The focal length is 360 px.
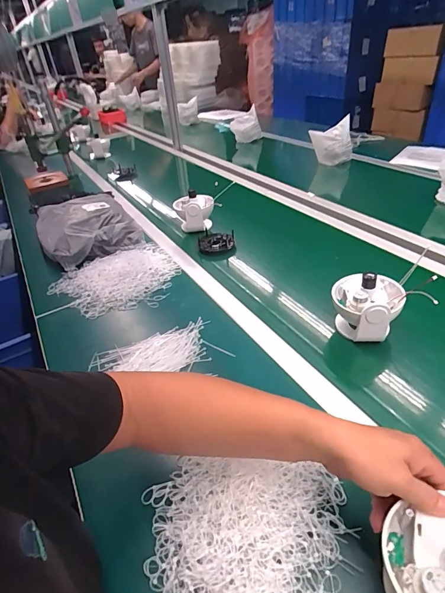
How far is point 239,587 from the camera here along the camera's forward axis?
35.1cm

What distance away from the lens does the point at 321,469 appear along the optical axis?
1.470ft

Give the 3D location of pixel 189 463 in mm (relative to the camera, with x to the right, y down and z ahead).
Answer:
(-44, 222, 473)

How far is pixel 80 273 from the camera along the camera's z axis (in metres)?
0.903

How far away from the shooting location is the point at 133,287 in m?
0.831

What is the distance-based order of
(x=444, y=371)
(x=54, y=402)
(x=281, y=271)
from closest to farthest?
1. (x=54, y=402)
2. (x=444, y=371)
3. (x=281, y=271)

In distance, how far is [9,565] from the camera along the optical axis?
0.740 feet

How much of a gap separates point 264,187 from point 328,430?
111.7 centimetres

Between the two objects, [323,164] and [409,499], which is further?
[323,164]

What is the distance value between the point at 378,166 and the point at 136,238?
1097 mm

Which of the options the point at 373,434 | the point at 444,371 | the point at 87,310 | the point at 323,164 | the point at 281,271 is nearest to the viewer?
the point at 373,434

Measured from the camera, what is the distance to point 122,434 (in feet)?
1.238

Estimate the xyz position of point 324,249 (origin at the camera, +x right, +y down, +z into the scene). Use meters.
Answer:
(0.312, -0.144, 1.092)

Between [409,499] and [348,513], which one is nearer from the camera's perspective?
[409,499]

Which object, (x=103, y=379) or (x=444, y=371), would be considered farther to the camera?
(x=444, y=371)

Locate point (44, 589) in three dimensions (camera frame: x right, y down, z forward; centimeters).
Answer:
(-12.4, 20.4, 24.9)

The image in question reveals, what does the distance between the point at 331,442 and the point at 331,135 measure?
1364mm

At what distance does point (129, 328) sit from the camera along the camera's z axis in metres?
0.725

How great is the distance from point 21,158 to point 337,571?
8.170 feet

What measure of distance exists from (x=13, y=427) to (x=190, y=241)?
2.768 feet

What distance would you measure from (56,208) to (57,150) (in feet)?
1.554

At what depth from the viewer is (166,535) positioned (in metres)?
0.407

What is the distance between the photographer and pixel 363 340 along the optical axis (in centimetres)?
62.8
